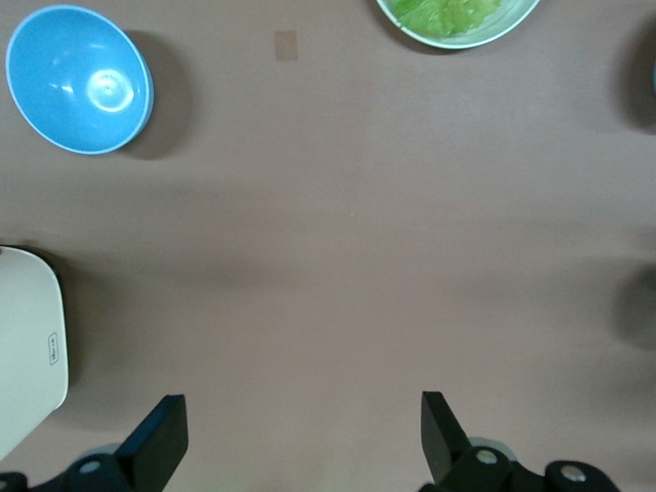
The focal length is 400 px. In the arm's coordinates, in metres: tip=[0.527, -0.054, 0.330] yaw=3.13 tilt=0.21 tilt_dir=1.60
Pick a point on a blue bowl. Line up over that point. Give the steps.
Blue bowl: pixel (77, 83)
Where the gripper would land: (319, 221)
Offset right in the image ~ -0.256 m
Offset up in the image ~ 0.159 m
Image right, in the arm's axes = (cos(yaw), sin(yaw)) = (cos(3.13), sin(3.13)) = (-1.000, 0.012)
Image up, in the arm's axes = (-sin(yaw), cos(yaw)) = (-0.012, -1.000)
Move = offset right * image right + offset up * image up = -0.256 * (-1.000, 0.012) + 0.159 * (-0.012, -1.000) = (0.254, -0.162) m
New position = tip + move = (0.527, -0.054) + (0.254, -0.162) = (0.781, -0.216) m
Distance to move = sqrt(0.254**2 + (-0.162)**2) = 0.301 m
Lined up to begin with (within 0.02 m)? 0.301 >= 0.02, so no
